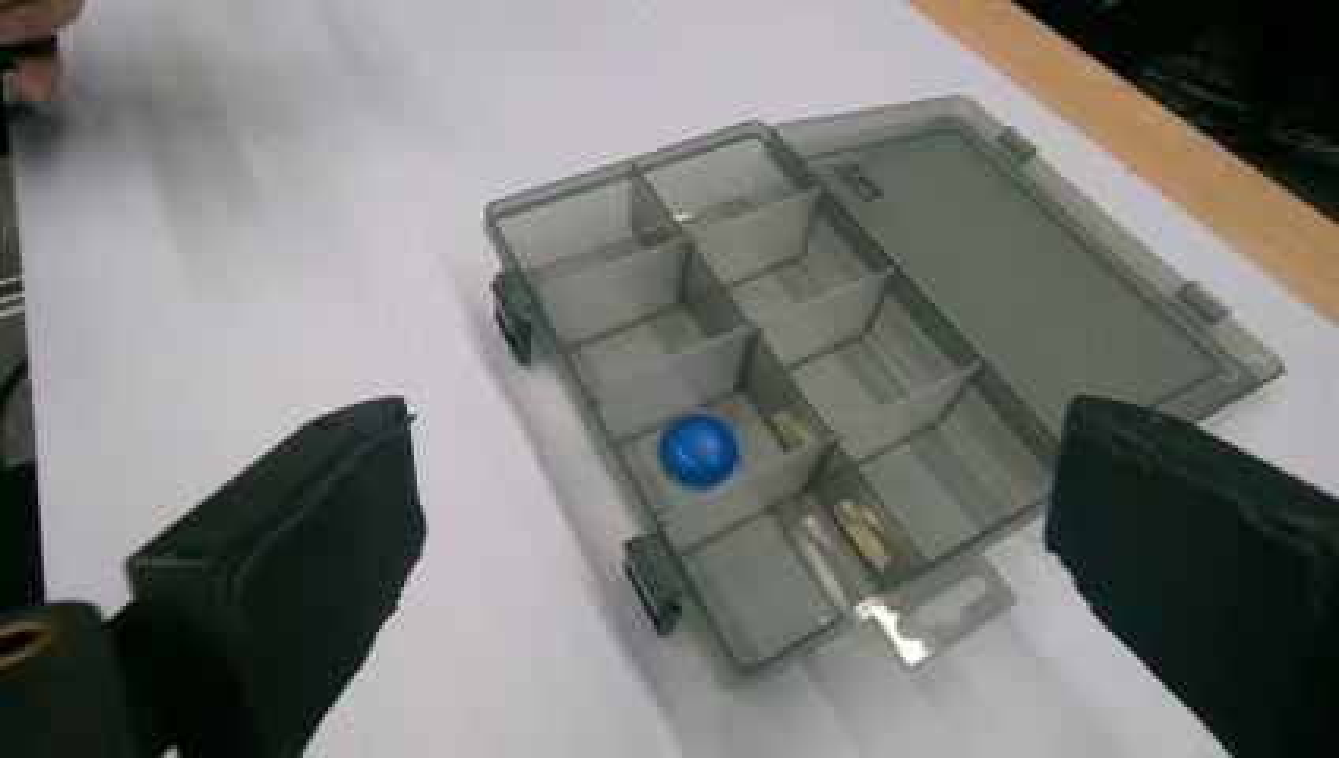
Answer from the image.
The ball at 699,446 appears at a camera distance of 24.9 centimetres.
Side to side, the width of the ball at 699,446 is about 2.6 centimetres.
